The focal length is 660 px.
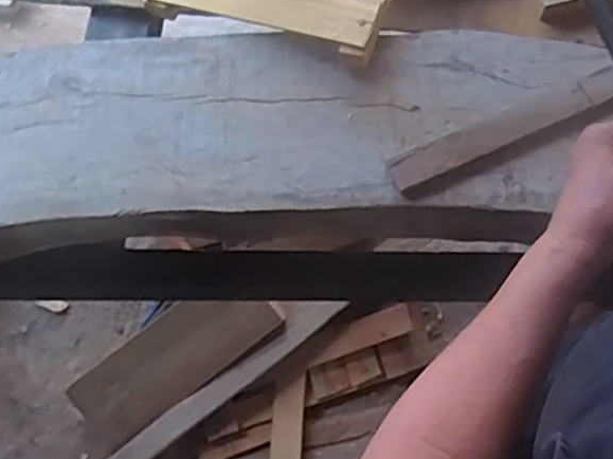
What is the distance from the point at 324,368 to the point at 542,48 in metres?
0.804

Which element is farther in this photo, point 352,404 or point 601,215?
point 352,404

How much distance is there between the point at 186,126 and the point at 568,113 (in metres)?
0.316

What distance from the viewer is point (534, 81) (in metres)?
0.540

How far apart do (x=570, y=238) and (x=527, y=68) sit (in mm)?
237

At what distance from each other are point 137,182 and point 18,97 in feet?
0.419

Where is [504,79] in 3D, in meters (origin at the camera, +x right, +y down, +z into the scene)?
(0.172, -0.130, 0.546)

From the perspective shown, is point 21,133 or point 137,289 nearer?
point 21,133

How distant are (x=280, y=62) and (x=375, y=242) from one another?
176mm

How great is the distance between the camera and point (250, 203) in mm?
541

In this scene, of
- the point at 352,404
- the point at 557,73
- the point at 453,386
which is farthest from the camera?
the point at 352,404

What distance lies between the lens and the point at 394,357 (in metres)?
1.204

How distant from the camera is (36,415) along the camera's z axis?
1.301 m

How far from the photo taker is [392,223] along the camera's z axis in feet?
1.807

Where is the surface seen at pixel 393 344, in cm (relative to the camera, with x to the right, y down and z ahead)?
(16.1, 20.3, 120.5)

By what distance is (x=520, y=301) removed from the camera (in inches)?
13.98

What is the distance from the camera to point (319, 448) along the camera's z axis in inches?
48.13

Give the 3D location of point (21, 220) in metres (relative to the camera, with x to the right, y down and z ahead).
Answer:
(-0.208, -0.011, 0.561)

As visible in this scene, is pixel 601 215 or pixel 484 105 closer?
pixel 601 215

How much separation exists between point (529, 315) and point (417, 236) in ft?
0.717

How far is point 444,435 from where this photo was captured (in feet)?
1.044

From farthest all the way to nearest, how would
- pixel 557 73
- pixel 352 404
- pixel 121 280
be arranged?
pixel 352 404, pixel 121 280, pixel 557 73

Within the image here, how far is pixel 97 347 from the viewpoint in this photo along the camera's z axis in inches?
52.43
